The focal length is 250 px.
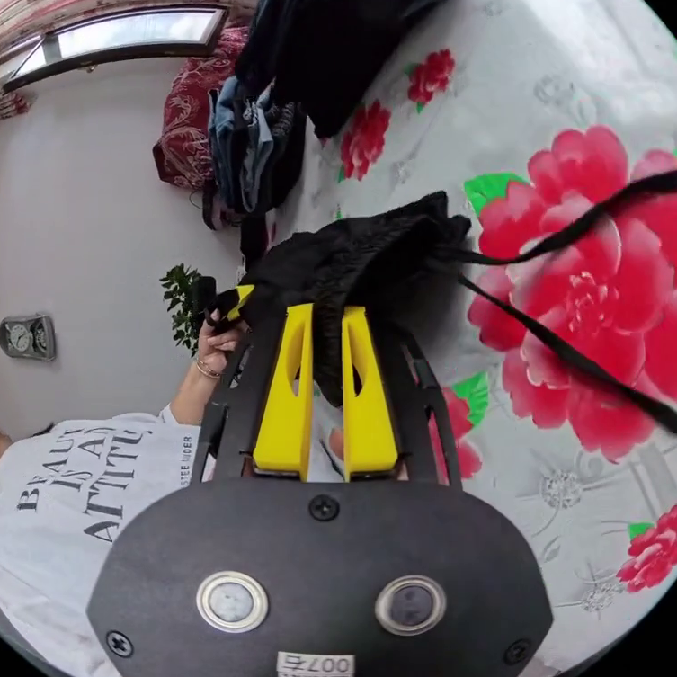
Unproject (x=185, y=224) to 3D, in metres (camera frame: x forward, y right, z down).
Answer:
(1.396, -1.039, -0.763)

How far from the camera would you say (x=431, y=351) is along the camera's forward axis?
11.19 inches

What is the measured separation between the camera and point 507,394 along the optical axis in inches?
7.82

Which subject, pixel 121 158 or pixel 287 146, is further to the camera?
pixel 121 158

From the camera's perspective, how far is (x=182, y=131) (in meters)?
0.872

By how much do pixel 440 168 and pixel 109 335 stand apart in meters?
1.954

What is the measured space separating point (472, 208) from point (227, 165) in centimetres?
70.4

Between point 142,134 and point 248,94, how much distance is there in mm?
1522

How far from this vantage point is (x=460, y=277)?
0.237 m

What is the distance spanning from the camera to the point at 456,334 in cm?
25.1

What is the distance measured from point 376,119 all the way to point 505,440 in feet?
1.613

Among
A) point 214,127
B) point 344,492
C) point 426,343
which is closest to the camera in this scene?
point 344,492

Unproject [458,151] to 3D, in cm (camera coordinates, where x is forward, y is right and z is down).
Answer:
(21.2, 13.8, -19.9)

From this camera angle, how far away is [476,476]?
0.725 ft

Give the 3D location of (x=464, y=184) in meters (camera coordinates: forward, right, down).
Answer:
(0.217, 0.137, -0.157)

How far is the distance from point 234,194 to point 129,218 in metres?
1.193

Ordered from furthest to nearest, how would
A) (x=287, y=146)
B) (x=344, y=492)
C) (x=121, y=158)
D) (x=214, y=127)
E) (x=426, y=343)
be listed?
(x=121, y=158) > (x=287, y=146) > (x=214, y=127) > (x=426, y=343) > (x=344, y=492)

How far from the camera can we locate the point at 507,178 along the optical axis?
0.565 ft

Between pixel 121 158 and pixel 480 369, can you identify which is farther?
pixel 121 158

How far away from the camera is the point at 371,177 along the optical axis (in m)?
0.365

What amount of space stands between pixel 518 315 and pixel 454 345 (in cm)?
7.8

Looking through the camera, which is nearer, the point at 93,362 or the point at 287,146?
the point at 287,146

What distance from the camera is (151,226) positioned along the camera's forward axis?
1.283m
